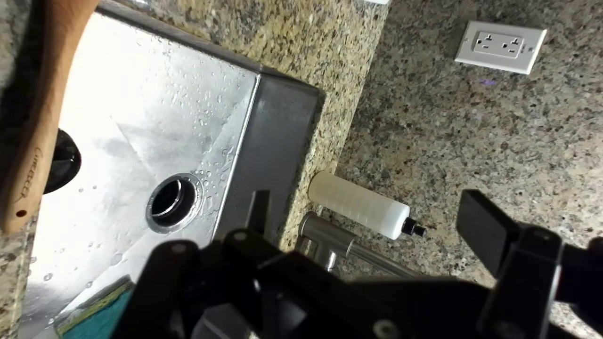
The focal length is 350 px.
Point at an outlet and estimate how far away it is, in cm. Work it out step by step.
Position in the image: (499, 46)
Edges: (496, 68), (504, 24)
Span in pixels = sqrt((504 - 496)^2 + (68 - 24)^2) = 45 px
Actual span ≈ 6.9 cm
Distance from the camera = focal length * actual span / span in pixels = 350 * 6.9 / 45 = 53.7 cm
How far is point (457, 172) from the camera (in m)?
0.59
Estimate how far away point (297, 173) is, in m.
0.61
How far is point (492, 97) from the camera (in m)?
0.57
